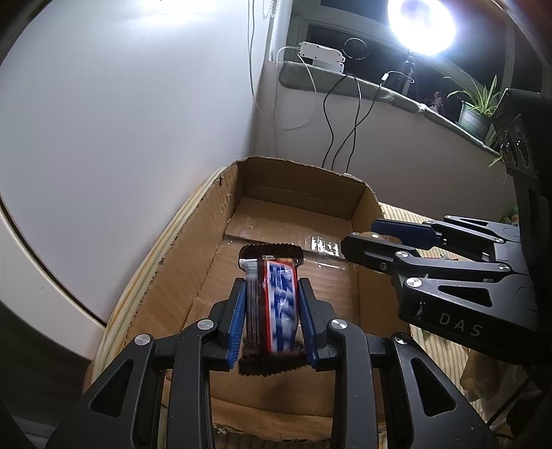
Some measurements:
Can you see the open cardboard box? -> yes
